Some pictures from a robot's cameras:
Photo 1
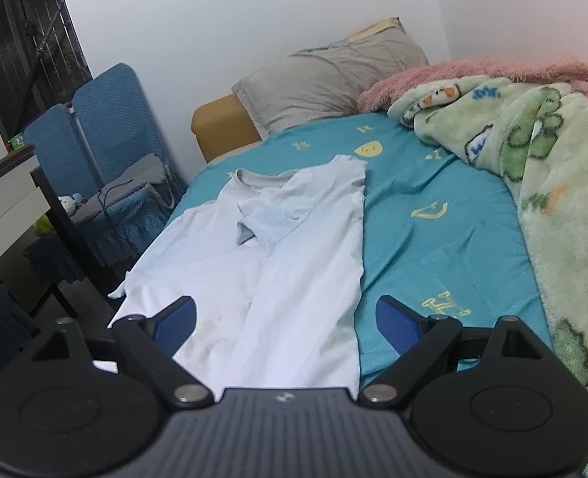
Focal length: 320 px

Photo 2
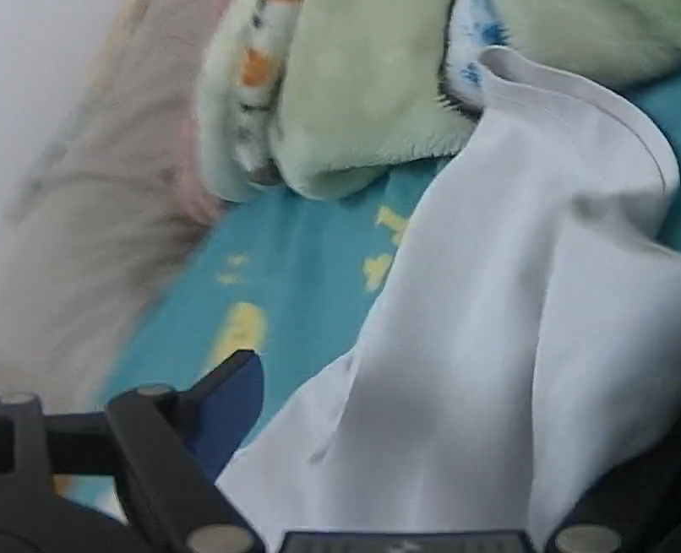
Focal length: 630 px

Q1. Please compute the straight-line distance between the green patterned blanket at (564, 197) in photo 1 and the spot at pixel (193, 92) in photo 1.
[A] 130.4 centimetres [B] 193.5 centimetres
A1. A

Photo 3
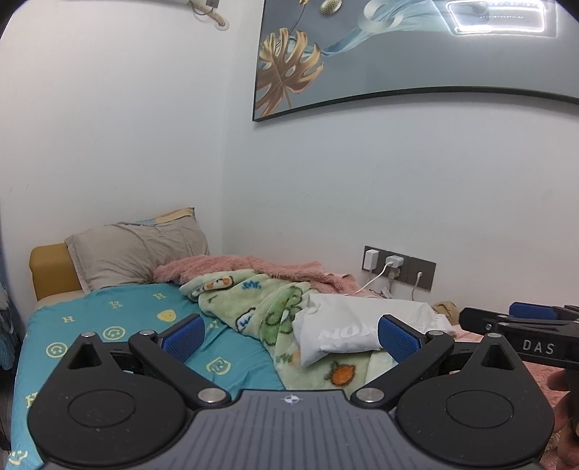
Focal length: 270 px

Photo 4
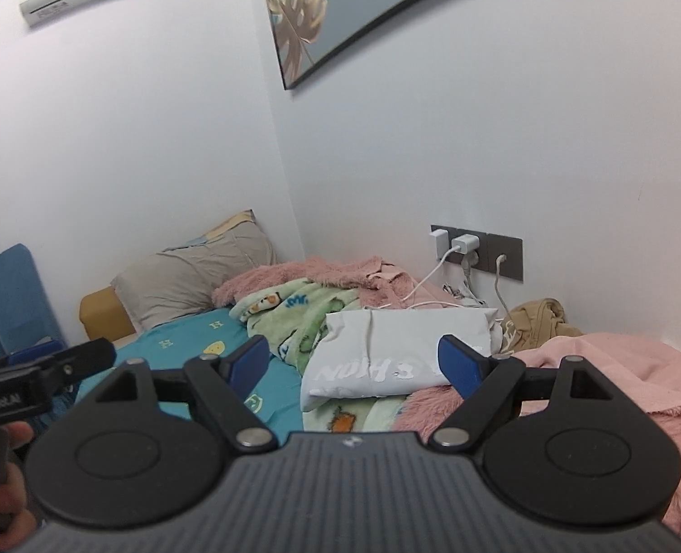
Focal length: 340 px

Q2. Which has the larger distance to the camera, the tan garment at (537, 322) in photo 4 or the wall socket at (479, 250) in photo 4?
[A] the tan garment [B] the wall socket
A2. B

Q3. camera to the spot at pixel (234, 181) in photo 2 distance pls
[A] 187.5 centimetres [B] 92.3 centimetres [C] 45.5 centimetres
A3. C

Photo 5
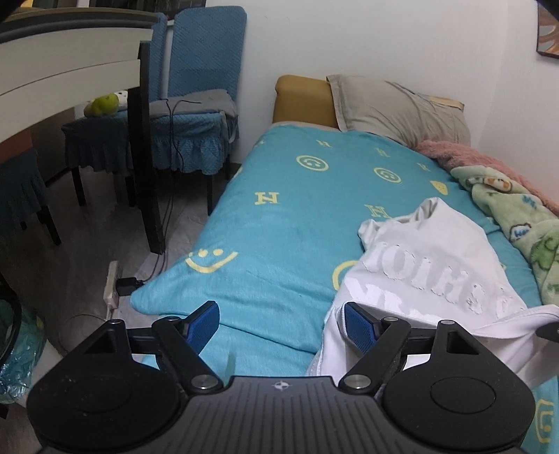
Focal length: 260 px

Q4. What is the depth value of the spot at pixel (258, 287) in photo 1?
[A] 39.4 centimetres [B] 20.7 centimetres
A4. A

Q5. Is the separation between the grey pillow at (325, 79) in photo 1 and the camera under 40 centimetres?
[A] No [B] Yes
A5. A

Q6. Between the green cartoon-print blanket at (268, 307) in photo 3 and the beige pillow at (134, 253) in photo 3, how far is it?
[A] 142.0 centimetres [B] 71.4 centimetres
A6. B

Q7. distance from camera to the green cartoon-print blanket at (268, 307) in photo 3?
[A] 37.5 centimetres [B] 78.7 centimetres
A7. B

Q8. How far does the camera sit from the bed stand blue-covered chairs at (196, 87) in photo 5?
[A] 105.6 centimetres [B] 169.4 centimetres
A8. A

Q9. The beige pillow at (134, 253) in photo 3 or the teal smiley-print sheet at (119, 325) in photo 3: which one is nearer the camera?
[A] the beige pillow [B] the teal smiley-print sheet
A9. B

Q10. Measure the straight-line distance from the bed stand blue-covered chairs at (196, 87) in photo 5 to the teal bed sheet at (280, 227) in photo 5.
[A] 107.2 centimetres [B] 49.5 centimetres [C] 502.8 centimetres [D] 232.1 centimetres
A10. A

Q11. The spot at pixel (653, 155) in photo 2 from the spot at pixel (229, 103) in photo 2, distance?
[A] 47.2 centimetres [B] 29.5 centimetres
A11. B

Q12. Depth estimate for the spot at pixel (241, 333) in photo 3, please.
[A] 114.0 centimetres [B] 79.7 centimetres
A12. B

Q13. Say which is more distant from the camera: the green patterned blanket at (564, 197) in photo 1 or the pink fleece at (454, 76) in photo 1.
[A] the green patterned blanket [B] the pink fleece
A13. B

